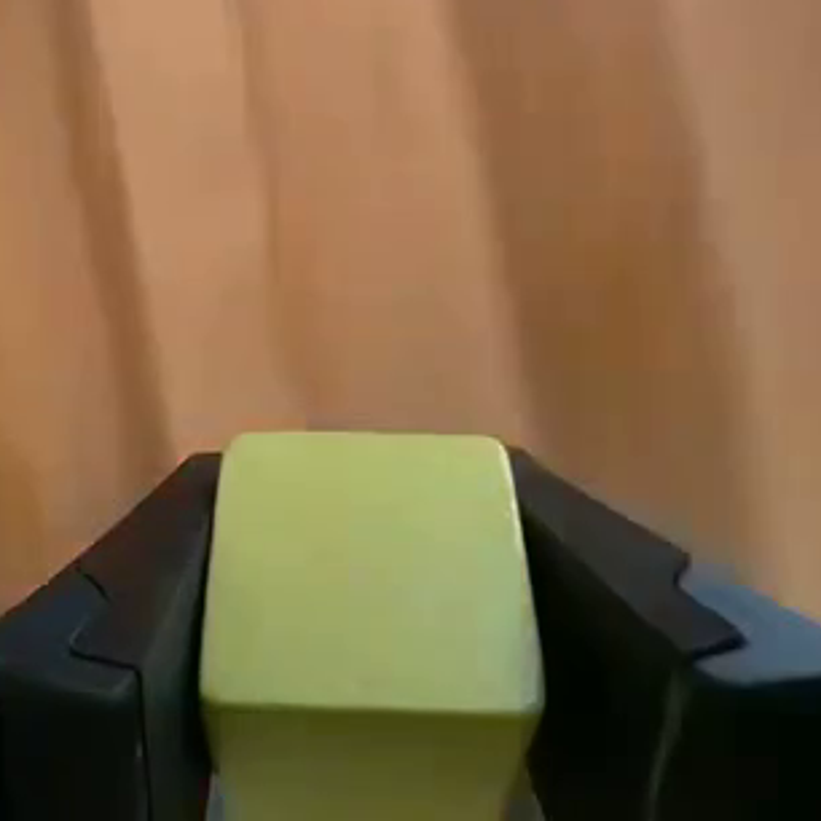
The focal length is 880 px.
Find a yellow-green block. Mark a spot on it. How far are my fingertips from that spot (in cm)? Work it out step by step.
Where the fingertips would meet: at (367, 490), depth: about 10.9 cm
Yellow-green block: at (366, 572), depth: about 8.2 cm
Forward = object depth - fingertip depth = 8.2 - 10.9 = -2.7 cm
Right of the fingertips: about -0.3 cm
Down from the fingertips: about 0.3 cm
Straight-line distance = sqrt(forward^2 + right^2 + down^2) = sqrt((-2.7)^2 + (-0.3)^2 + 0.3^2) = 2.7 cm
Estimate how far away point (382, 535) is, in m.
0.08
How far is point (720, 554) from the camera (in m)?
0.19
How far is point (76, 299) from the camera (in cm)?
23.5
